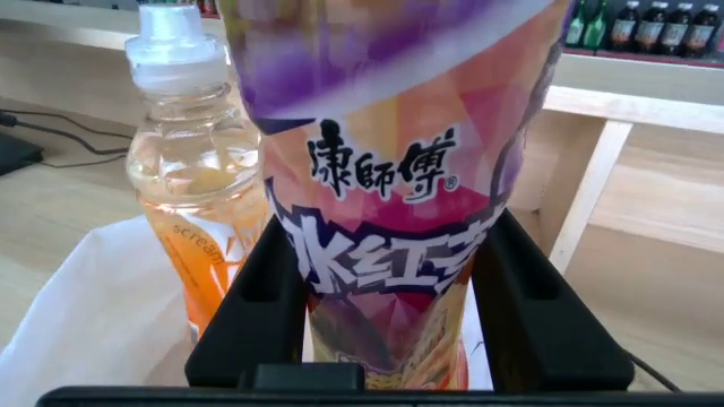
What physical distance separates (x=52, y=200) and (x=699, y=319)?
0.686m

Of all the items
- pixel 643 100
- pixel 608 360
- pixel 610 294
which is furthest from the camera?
pixel 610 294

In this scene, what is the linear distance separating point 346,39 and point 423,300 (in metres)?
0.060

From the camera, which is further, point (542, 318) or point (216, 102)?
point (216, 102)

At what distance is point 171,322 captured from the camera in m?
0.269

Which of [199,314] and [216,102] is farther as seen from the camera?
[199,314]

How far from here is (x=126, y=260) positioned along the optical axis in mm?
235

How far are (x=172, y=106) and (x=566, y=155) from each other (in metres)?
0.354

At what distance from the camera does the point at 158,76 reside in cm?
15.6

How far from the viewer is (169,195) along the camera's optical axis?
0.562 feet

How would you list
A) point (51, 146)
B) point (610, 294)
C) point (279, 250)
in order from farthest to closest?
point (51, 146), point (610, 294), point (279, 250)

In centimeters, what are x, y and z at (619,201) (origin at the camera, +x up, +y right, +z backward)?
(0.7, 29.0, -41.0)

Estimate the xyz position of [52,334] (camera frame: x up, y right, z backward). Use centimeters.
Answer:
(-6.5, -15.9, -19.2)

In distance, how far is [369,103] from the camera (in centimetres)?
5.5

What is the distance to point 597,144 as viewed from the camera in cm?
29.4

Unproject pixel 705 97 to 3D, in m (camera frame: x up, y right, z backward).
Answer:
(0.082, 0.256, -0.272)

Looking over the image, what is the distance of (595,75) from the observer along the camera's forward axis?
0.317m

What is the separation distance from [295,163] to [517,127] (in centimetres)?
3.9

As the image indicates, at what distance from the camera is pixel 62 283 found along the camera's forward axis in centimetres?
20.3

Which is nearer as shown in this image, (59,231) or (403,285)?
(403,285)

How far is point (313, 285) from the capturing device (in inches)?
3.49

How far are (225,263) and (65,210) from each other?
35.5 centimetres

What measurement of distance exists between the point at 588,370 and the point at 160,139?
6.94 inches
